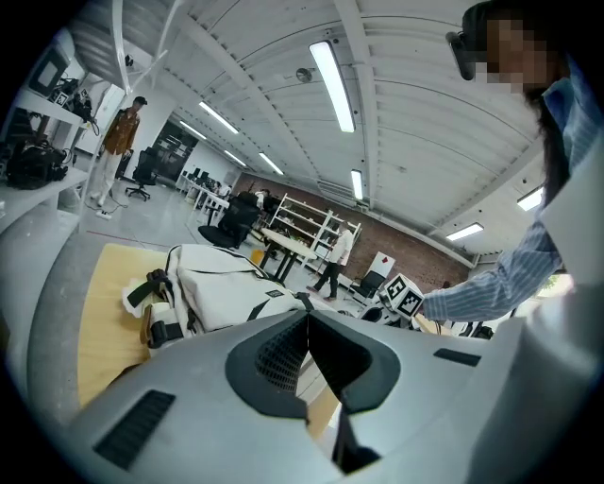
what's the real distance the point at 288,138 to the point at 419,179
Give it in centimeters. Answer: It's about 300.2 cm.
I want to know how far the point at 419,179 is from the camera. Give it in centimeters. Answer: About 219.4 cm.
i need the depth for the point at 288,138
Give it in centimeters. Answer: Close to 297.0 cm.
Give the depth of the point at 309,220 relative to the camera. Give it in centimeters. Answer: The camera is 464.0 cm from the point at 309,220.
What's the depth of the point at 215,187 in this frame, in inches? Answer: Somewhere near 158.6 in.
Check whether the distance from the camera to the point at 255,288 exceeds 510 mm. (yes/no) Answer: no
